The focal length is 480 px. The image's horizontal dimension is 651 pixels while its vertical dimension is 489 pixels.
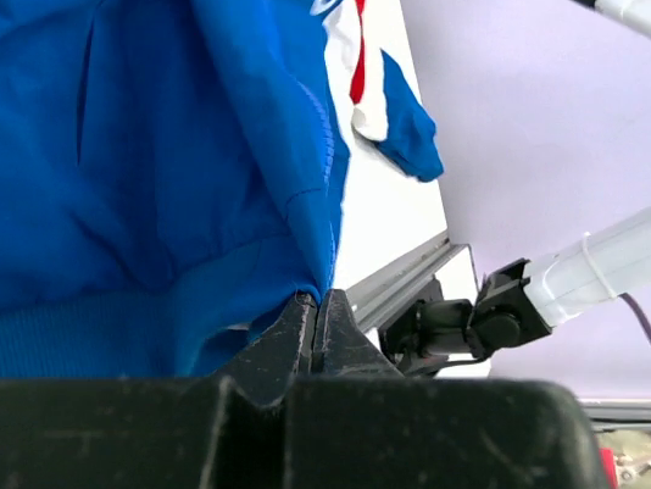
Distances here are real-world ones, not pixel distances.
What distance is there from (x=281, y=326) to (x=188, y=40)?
152 millimetres

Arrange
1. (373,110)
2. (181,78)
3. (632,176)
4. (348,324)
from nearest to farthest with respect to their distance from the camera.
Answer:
(348,324) → (181,78) → (373,110) → (632,176)

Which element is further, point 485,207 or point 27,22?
point 485,207

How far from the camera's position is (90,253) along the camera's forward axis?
0.630 feet

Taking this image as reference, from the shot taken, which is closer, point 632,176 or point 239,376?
point 239,376

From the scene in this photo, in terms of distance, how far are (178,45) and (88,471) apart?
0.21m

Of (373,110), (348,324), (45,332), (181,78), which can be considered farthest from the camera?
(373,110)

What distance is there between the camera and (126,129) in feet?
0.68

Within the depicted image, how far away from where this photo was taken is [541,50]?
691 mm

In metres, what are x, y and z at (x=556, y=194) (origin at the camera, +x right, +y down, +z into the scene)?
(0.356, -0.077, 0.723)

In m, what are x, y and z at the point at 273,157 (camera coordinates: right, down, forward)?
(-0.018, -0.030, 0.167)

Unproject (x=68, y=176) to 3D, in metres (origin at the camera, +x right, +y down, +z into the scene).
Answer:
(-0.101, -0.027, 0.190)

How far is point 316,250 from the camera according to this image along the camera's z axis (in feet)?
0.51

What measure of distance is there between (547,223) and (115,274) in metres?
0.69

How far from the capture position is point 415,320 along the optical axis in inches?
21.36

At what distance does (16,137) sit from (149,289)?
76mm

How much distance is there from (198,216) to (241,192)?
2.2 cm

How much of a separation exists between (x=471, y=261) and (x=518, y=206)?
0.12m

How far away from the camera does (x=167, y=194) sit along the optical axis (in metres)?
0.20

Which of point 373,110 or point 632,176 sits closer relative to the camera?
point 373,110

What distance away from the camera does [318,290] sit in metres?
0.15

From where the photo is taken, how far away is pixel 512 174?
2.452 ft

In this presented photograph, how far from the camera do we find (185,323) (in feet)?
0.65
